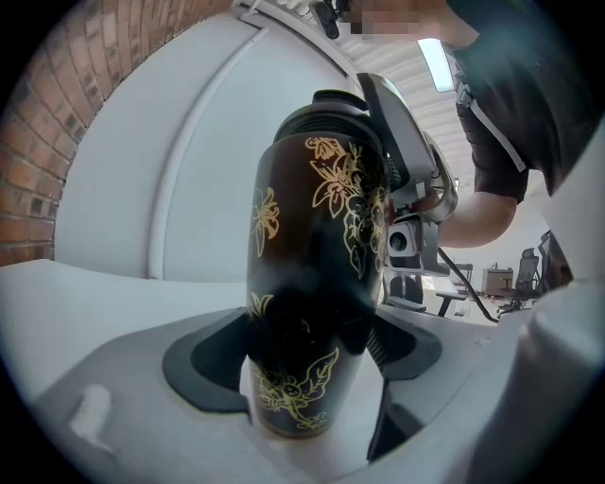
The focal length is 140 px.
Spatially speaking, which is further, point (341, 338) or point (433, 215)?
point (433, 215)

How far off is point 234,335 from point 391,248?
0.146 metres

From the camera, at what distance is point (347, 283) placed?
3.01 inches

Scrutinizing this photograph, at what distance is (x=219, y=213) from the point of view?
41.9 cm

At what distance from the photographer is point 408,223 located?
10.4cm

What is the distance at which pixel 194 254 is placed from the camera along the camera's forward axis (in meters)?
0.371

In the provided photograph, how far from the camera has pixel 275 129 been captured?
0.536 m

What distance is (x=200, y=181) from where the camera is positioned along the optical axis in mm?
376

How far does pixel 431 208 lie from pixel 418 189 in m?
0.021

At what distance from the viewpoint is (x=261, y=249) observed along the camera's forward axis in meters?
0.085

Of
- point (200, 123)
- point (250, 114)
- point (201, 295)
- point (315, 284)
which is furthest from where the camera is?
point (250, 114)

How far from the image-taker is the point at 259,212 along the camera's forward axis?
0.088 meters

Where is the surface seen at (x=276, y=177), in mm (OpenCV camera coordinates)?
(-17, -37, 82)

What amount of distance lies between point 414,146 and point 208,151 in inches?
21.65

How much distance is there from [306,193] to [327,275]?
4.6 cm

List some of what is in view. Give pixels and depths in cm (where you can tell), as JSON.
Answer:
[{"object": "travel cup", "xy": [311, 283], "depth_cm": 7.5}, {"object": "ceiling lamp", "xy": [436, 65]}]

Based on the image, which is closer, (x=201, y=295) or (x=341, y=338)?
(x=341, y=338)

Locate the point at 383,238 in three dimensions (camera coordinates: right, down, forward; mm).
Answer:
(53, 0, 89)
